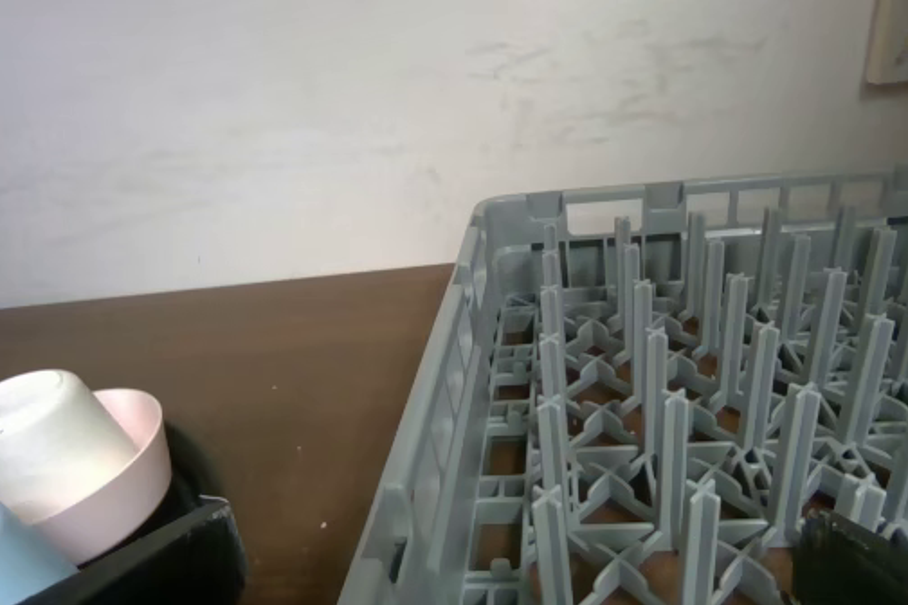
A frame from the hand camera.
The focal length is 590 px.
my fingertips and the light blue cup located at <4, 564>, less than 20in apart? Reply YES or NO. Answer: YES
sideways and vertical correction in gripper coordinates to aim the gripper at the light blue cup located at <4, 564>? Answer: left: 8.3in, down: 4.7in
